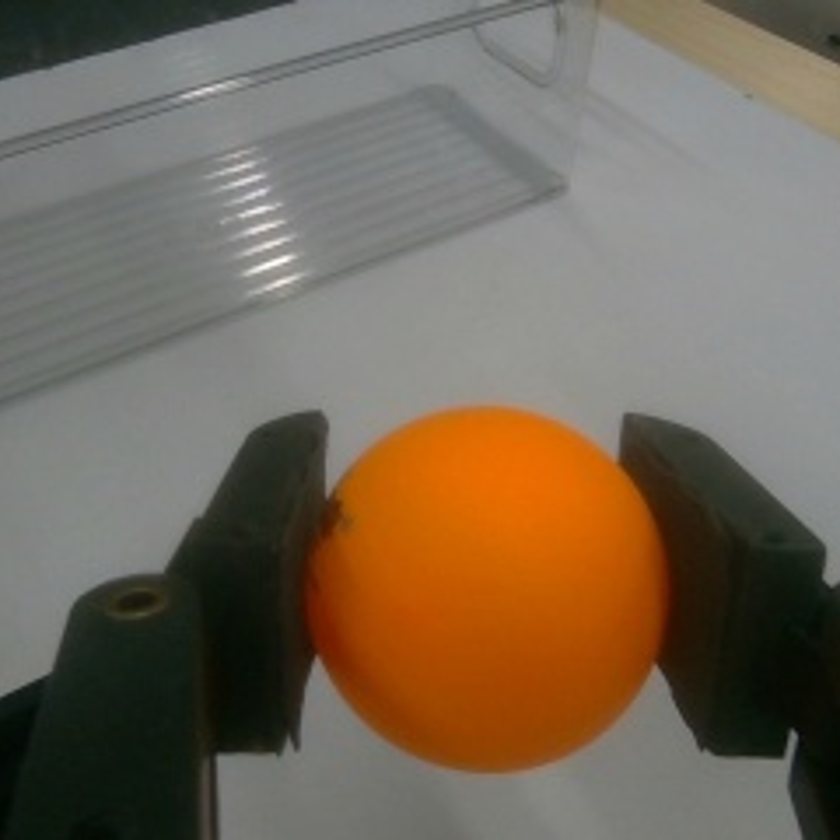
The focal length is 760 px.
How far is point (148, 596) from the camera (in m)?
0.066
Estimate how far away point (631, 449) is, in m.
0.089
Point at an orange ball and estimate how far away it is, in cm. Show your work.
Position in the image: (488, 593)
Opposite edges: (432, 761), (545, 422)
Size in pixels = √((545 − 432)² + (761 − 422)²) = 357 px
True size ≈ 3.4 cm
Distance = focal length × true size ÷ size in pixels = 760 × 3.4 ÷ 357 = 7.2 cm
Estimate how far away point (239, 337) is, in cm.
23.5
